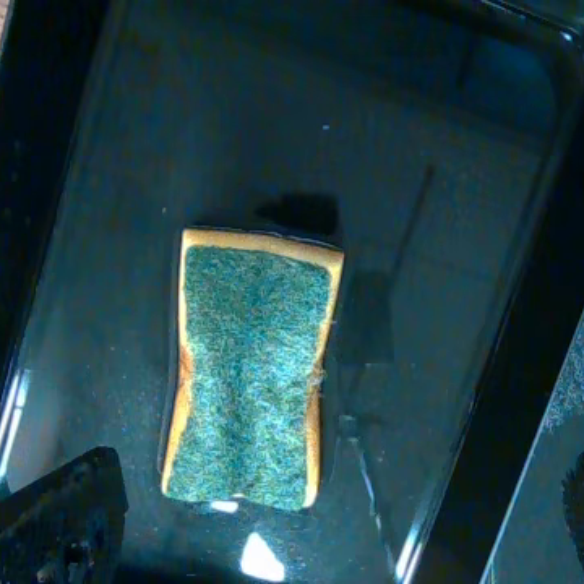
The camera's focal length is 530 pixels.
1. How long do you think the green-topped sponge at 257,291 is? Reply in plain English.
Best guess, 92 mm.
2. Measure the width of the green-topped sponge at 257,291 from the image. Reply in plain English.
The green-topped sponge at 257,291: about 47 mm.
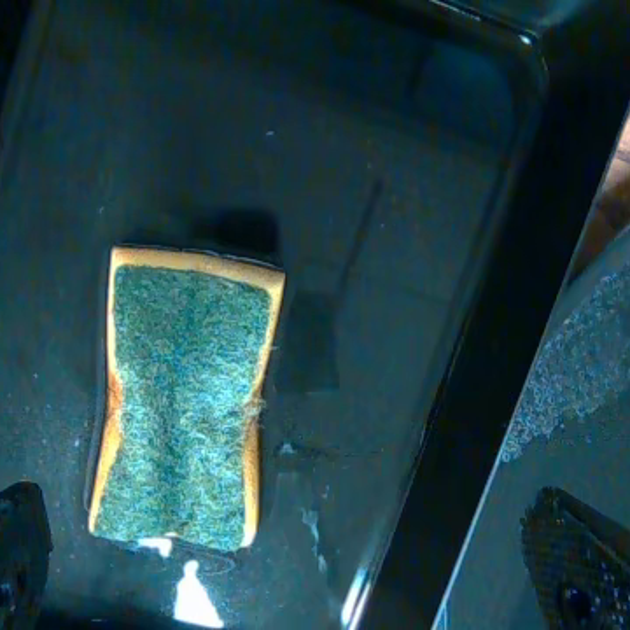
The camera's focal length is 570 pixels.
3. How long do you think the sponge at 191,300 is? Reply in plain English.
Best guess, 91 mm.
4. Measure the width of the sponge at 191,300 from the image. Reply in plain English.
The sponge at 191,300: about 46 mm.
